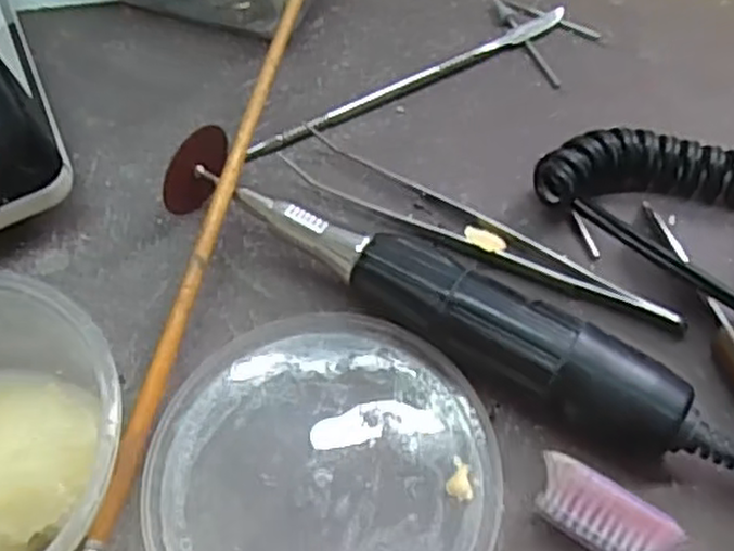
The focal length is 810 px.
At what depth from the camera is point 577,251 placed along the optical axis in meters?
0.275

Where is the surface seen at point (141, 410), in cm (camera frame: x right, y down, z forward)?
(-6.9, 4.1, 24.9)

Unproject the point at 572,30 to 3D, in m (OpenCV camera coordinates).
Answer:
(0.081, -0.096, 0.318)

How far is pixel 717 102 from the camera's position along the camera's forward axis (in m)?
0.299

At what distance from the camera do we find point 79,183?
29.9 cm

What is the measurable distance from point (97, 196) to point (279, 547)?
0.144m

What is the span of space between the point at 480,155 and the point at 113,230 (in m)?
0.135

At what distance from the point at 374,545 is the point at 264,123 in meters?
0.160

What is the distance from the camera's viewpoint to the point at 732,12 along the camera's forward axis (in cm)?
31.6

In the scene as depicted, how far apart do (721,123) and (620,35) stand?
2.09 inches

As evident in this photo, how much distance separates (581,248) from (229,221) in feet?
0.405

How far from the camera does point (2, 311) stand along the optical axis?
28.2cm

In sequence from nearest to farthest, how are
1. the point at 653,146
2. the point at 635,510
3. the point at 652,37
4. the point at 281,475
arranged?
the point at 635,510
the point at 281,475
the point at 653,146
the point at 652,37

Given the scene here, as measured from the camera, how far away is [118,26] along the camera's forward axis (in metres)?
0.339

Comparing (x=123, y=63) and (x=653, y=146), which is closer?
(x=653, y=146)

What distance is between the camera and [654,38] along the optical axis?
0.314m

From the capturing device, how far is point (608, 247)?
0.895 ft

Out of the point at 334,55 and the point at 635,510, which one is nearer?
the point at 635,510

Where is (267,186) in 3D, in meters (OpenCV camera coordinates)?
(-0.036, -0.033, 0.296)

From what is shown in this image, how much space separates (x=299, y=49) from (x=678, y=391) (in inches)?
7.62

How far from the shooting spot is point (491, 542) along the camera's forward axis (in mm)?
233

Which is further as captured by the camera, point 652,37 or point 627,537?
point 652,37

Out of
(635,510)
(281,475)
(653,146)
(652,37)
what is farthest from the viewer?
(652,37)
